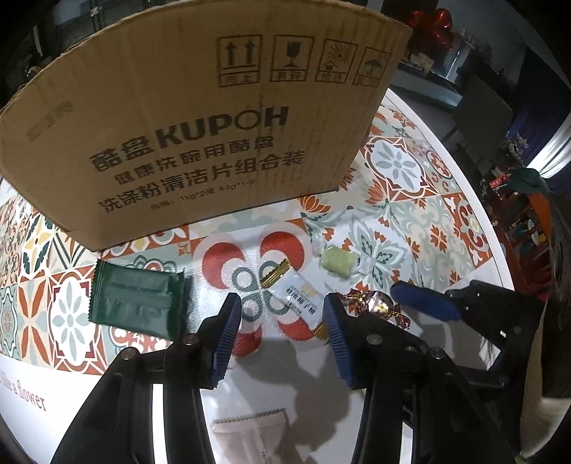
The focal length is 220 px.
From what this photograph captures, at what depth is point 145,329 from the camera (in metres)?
0.120

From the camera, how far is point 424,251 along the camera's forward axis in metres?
0.178

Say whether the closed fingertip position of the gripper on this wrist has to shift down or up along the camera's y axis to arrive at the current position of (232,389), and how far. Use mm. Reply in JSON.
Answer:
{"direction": "down", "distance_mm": 63}

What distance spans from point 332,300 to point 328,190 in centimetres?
10.9

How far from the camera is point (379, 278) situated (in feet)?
0.534

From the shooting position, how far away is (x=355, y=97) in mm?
94

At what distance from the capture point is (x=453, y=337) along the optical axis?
147 mm

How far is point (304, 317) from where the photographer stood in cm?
13.7

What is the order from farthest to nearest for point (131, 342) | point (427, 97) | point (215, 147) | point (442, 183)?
point (427, 97), point (442, 183), point (131, 342), point (215, 147)

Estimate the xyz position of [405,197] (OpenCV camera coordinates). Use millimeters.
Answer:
(128, -47, 201)

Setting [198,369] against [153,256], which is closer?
[198,369]

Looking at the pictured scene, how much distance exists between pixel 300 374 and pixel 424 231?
0.570 ft

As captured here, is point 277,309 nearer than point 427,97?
Yes

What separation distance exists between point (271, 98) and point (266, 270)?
0.113 metres

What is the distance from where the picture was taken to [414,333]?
0.481 ft

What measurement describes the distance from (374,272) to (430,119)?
2577 millimetres

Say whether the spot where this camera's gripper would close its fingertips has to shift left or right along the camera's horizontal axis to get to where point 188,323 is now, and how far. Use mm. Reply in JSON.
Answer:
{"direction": "left", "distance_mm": 65}

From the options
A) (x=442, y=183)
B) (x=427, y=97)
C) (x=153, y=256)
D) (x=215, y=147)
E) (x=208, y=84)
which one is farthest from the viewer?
(x=427, y=97)

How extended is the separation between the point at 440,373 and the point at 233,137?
13.7 centimetres

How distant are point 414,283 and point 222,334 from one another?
16.1 cm

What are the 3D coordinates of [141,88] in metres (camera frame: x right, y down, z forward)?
(-0.054, -0.059, 0.055)

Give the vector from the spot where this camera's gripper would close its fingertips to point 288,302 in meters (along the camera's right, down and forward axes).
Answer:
(0.004, 0.005, 0.011)

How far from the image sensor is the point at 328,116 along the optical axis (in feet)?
0.341

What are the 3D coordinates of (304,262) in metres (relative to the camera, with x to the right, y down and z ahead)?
(0.016, 0.014, 0.162)

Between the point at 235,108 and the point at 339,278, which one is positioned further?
the point at 339,278

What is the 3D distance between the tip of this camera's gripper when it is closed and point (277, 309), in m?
0.020

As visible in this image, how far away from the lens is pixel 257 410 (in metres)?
0.116
